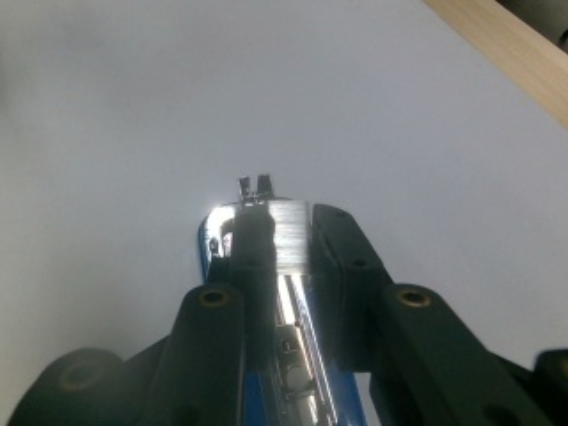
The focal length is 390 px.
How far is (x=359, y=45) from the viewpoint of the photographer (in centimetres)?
30.0

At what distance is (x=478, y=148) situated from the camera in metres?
0.246

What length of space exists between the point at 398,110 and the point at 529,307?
139 millimetres

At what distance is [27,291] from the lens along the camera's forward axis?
0.568ft

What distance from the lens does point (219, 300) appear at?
0.069 meters

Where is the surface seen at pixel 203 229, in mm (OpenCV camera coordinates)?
(-40, 8, 187)

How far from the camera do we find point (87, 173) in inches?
8.46

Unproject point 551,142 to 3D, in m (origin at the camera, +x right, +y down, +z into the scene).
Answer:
(0.166, -0.044, 0.252)

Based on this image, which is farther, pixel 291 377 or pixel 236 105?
pixel 236 105

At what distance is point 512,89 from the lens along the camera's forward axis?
27.9cm

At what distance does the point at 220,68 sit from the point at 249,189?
0.143 meters

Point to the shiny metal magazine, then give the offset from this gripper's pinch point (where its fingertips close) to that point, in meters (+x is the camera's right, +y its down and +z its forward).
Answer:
(288, 233), offset (0.001, -0.001, -0.016)

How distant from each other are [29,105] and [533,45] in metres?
0.407

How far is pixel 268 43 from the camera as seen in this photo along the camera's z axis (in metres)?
0.295

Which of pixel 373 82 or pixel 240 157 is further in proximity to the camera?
pixel 373 82

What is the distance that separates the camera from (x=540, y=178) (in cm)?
23.5

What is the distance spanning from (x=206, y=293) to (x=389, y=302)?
1.28 inches

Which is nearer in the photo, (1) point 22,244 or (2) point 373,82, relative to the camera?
(1) point 22,244
